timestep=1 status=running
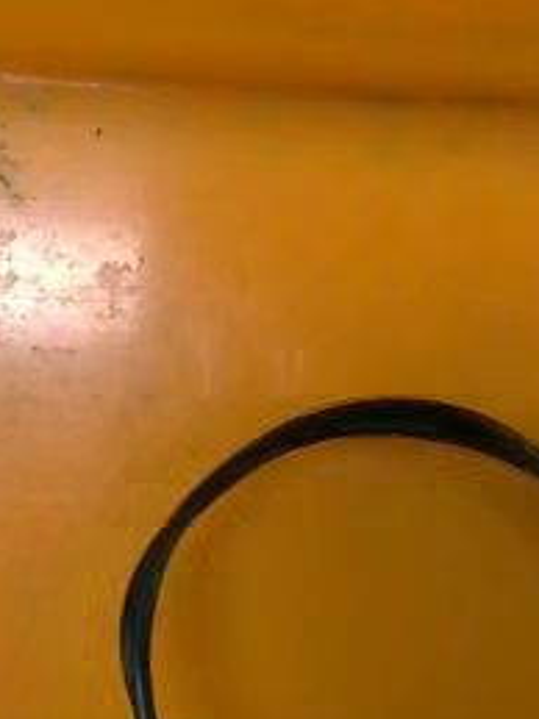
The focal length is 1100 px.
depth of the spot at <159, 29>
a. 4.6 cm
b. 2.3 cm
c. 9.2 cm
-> c.
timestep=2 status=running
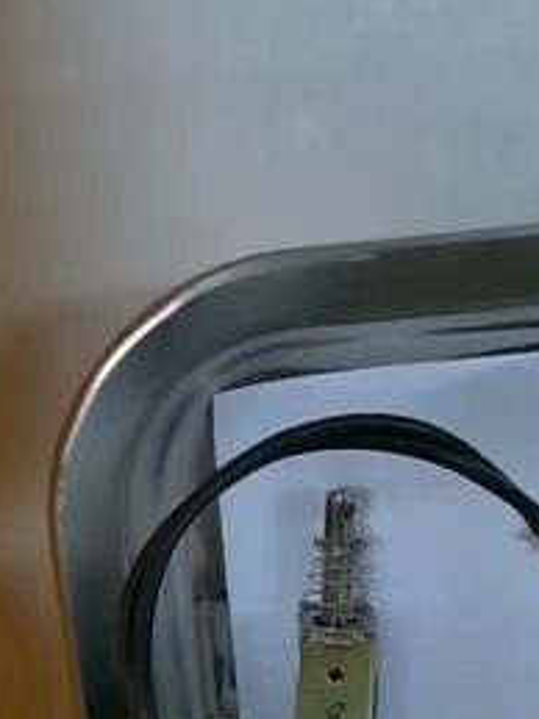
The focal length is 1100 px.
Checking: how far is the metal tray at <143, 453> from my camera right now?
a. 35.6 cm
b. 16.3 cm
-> b.
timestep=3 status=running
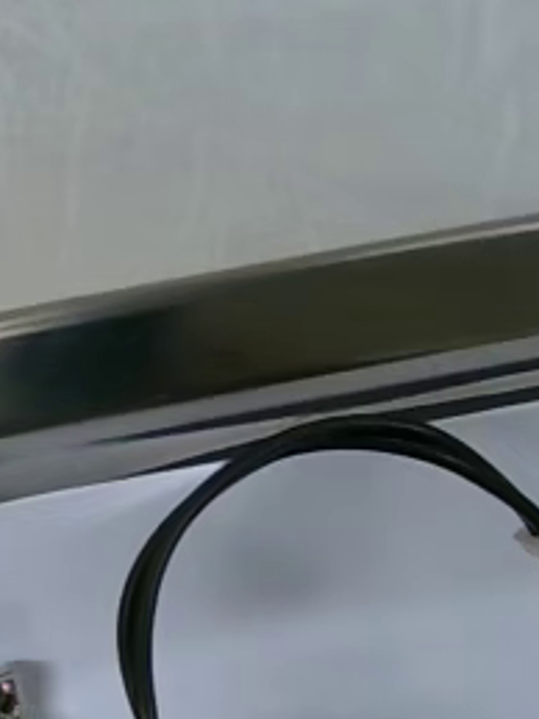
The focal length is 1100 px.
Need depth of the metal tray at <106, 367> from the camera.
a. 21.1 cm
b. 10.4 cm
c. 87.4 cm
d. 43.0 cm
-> b.
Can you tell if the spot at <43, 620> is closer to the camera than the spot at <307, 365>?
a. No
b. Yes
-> a.
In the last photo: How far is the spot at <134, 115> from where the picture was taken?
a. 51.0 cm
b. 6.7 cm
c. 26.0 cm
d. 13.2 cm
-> d.
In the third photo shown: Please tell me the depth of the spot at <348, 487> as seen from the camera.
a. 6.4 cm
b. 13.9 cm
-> b.
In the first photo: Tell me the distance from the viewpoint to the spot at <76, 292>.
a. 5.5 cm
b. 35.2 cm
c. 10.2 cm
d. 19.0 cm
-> c.
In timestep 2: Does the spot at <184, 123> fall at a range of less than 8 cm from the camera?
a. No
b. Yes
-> a.
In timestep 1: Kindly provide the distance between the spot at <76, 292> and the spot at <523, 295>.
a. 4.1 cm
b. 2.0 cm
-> a.
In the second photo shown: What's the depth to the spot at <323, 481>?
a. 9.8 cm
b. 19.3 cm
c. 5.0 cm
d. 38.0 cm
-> b.
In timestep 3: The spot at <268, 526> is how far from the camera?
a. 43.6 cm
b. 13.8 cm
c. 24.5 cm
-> b.
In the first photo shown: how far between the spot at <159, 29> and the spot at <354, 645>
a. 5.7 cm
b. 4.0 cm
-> a.
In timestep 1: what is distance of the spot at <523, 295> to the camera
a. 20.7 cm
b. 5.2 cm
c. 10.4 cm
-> c.
